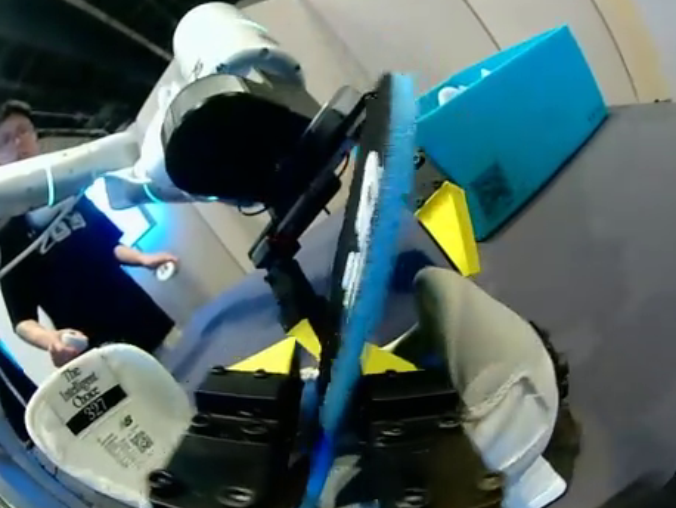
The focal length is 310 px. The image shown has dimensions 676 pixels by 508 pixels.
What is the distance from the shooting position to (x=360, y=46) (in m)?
1.549

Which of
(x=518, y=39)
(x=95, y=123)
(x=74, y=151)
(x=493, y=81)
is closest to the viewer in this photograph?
(x=493, y=81)

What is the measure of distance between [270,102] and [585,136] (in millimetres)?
388

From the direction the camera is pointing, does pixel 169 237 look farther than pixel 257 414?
Yes

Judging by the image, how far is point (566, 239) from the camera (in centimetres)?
21.3

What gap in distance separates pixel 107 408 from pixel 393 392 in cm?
13.2

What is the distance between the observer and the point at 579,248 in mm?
195

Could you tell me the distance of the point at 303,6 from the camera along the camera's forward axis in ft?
4.736

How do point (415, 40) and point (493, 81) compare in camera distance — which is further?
point (415, 40)

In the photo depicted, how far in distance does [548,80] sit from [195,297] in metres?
2.094

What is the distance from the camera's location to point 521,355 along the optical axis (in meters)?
0.082

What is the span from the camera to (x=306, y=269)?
601 mm

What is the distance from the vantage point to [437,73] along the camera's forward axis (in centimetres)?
154.4

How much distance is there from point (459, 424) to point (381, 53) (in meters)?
1.931

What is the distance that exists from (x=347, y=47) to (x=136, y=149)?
1.529 metres

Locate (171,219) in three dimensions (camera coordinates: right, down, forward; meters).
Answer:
(-1.093, -0.211, 1.835)

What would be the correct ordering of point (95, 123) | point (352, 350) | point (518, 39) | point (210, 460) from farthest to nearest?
1. point (95, 123)
2. point (518, 39)
3. point (352, 350)
4. point (210, 460)

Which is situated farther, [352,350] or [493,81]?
[493,81]

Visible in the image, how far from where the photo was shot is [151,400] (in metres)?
0.121

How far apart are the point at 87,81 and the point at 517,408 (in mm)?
6093

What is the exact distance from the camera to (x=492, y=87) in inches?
10.00

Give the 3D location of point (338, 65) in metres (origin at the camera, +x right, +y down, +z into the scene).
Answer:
(0.012, -1.075, 1.553)

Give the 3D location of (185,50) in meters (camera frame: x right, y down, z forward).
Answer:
(-0.144, -0.188, 0.220)
